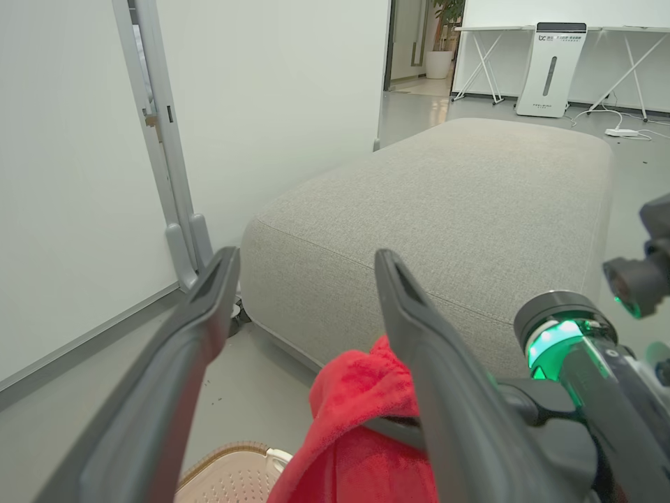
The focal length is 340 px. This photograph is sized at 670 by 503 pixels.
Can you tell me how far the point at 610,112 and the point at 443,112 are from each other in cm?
146.3

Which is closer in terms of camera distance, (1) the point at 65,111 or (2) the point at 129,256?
(1) the point at 65,111

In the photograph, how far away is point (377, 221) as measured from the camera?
55.0cm

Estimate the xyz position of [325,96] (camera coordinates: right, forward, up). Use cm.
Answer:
(-2.9, 109.7, 50.3)

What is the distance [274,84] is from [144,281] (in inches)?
24.11

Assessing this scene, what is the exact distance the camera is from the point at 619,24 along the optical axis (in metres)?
2.833

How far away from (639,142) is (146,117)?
3189mm

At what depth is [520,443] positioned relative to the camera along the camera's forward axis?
0.191ft

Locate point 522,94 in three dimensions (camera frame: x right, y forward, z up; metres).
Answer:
(1.642, 3.113, 1.379)

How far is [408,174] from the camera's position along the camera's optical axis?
0.699 metres

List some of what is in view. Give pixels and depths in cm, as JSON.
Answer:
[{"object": "basket", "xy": [234, 479], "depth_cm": 45.5}, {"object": "seat", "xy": [443, 203], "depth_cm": 58.8}, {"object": "clothing", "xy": [352, 413], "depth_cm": 11.1}]

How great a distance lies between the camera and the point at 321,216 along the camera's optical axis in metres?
0.576

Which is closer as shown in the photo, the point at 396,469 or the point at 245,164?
the point at 396,469

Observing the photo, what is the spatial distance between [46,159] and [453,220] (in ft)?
2.240

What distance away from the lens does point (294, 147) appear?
41.43 inches

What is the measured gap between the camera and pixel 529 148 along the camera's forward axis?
0.891 meters

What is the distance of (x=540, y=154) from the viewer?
0.843 metres

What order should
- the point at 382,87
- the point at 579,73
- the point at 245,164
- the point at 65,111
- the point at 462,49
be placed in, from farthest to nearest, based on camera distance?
1. the point at 462,49
2. the point at 579,73
3. the point at 382,87
4. the point at 245,164
5. the point at 65,111
